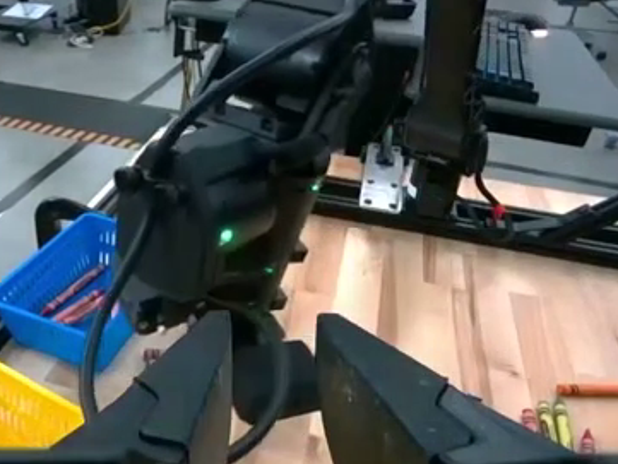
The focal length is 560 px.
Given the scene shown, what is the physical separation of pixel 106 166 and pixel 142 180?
237.3 centimetres

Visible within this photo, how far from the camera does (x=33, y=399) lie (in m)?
0.355

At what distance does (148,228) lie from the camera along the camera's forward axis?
0.866 ft

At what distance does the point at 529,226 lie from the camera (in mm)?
680

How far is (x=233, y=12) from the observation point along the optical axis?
3.130ft

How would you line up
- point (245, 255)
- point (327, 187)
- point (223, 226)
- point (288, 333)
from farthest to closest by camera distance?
1. point (327, 187)
2. point (288, 333)
3. point (245, 255)
4. point (223, 226)

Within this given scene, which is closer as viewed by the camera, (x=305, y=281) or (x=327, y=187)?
(x=305, y=281)

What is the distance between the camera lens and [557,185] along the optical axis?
2.773 metres

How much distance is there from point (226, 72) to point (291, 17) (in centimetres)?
4.4

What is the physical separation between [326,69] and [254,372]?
0.169 meters

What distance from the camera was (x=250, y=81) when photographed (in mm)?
283

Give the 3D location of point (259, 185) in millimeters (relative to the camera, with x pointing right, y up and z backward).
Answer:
(-26, 23, -277)

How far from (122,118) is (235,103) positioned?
2.838m

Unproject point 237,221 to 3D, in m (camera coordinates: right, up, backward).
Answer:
(-0.035, 0.005, -0.264)

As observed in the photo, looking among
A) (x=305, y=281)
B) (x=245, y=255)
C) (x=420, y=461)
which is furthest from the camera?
(x=305, y=281)

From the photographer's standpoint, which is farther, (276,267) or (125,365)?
(125,365)

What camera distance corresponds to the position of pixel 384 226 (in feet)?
2.282

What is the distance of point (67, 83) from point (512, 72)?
2977 millimetres

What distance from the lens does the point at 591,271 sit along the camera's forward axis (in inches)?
26.33

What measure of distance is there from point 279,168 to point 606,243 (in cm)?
53.8

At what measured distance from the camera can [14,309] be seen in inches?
16.15

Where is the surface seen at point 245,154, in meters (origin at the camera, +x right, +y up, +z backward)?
(-0.031, 0.037, -0.268)

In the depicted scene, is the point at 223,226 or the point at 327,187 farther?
the point at 327,187
